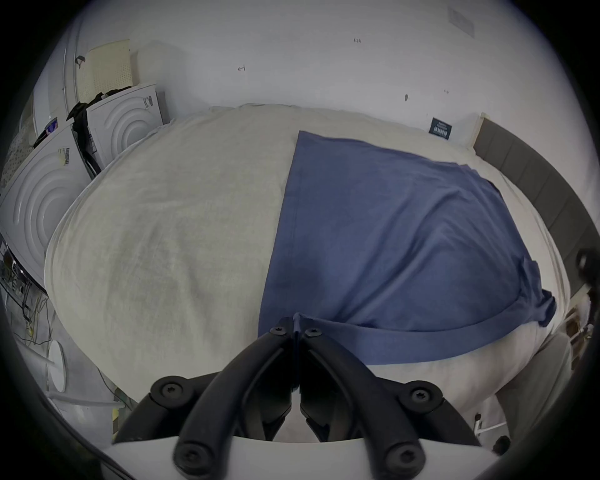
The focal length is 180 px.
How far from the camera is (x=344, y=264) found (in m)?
0.176

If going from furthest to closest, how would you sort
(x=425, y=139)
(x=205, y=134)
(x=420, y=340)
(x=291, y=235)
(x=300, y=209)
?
1. (x=425, y=139)
2. (x=205, y=134)
3. (x=300, y=209)
4. (x=291, y=235)
5. (x=420, y=340)

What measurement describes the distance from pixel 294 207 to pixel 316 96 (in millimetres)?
982

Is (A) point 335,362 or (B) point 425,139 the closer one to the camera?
(A) point 335,362

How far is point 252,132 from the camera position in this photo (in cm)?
42.0

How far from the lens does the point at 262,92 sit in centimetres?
80.0

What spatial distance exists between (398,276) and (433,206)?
0.607 feet

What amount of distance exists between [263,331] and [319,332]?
65mm

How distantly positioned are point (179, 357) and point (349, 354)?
5.53 inches

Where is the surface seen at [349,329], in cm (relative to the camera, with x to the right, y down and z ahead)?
(4.1, 7.3, 13.1)

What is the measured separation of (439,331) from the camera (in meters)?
0.129

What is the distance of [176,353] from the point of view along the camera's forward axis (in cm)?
10.9

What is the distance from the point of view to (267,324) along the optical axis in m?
0.134

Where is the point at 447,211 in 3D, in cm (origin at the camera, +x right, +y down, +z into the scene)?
(26.5, -5.3, 24.7)

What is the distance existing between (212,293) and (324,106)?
111.2 centimetres

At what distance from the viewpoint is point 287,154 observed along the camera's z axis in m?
0.326

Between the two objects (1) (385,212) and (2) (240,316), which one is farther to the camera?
(1) (385,212)

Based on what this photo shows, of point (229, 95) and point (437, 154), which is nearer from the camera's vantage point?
point (437, 154)

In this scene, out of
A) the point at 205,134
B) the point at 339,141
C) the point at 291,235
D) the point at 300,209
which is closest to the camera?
the point at 291,235

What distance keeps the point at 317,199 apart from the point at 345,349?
0.645 feet

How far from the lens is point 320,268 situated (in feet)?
0.563

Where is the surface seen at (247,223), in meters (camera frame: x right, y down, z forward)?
(-0.063, -0.021, 0.206)

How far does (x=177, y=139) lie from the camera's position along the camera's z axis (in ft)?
1.433
